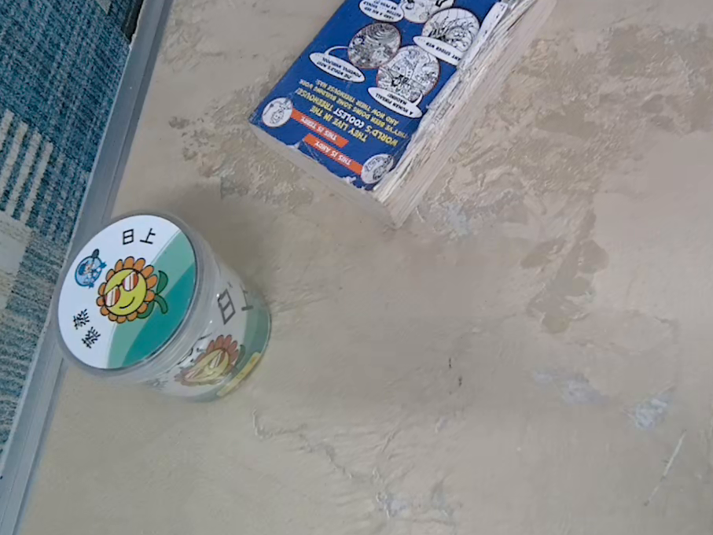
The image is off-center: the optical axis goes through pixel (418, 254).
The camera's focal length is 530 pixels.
Estimate where the round labelled jar is relative to the camera in 3D, returning x, y, z in cm with axes x right, y down, z forward. (-10.9, 3.5, 25.3)
